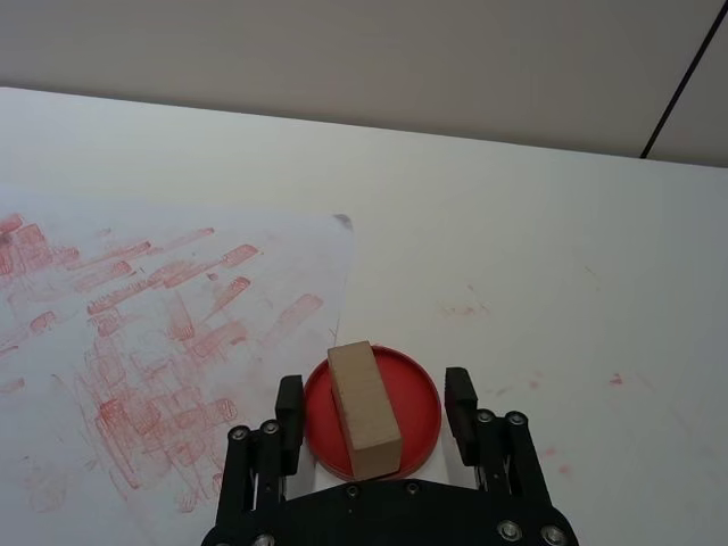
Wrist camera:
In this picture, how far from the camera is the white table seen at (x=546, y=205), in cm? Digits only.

32.4

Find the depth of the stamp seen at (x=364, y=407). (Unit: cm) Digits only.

16.6

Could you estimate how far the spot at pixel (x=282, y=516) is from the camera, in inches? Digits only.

4.1

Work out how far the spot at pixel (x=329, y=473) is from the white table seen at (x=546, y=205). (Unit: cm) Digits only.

24.2

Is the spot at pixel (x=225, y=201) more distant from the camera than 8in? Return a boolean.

true

